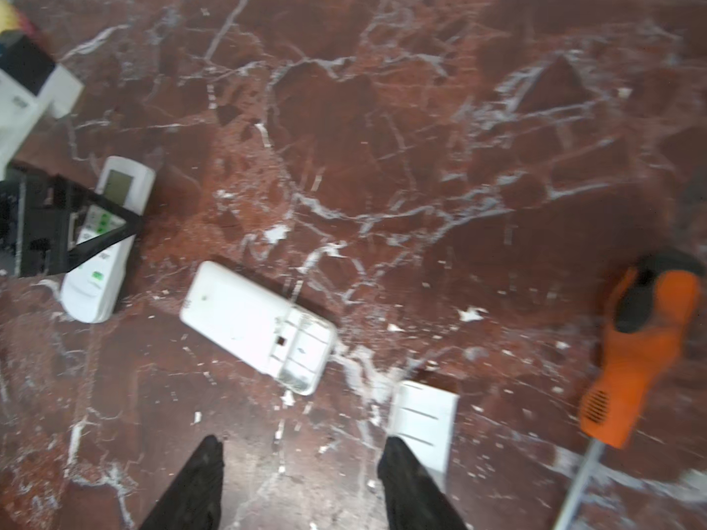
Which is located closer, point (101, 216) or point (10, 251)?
point (10, 251)

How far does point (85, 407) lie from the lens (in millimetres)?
288

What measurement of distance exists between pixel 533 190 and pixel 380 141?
11.1cm

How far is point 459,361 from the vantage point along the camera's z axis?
0.24 metres

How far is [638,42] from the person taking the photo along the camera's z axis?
252 millimetres

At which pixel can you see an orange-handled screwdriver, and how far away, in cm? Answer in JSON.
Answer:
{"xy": [643, 352], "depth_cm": 20.4}

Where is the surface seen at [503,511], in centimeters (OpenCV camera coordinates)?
(8.7, 13.7, 22.0)

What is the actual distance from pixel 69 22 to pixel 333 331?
0.53m

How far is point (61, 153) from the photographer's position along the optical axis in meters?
0.35

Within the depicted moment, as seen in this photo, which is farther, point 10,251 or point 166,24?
point 166,24

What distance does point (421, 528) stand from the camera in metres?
0.07

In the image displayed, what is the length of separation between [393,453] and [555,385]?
0.18m

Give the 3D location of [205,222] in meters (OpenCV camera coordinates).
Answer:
(-0.139, -0.037, 0.295)

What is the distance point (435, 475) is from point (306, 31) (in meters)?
0.35

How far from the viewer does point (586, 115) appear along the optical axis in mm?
250

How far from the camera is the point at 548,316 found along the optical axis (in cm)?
23.5

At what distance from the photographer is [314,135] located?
11.32 inches

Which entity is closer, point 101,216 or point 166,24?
point 101,216
